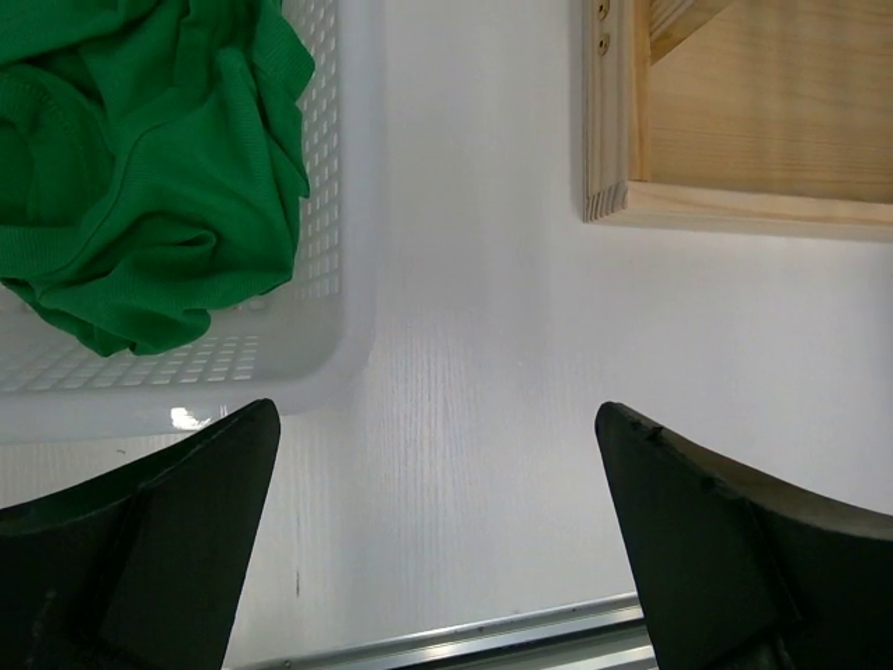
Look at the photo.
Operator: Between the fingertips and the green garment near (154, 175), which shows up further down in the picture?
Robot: In the picture, the fingertips appear further down.
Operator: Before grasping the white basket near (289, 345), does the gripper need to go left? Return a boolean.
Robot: True
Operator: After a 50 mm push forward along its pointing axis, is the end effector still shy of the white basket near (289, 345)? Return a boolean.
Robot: True
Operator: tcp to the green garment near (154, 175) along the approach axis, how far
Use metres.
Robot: 0.116 m in the pointing direction.
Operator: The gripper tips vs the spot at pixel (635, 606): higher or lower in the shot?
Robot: The gripper tips are higher in the shot.
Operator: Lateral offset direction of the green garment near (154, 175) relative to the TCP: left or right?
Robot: Left, I think.
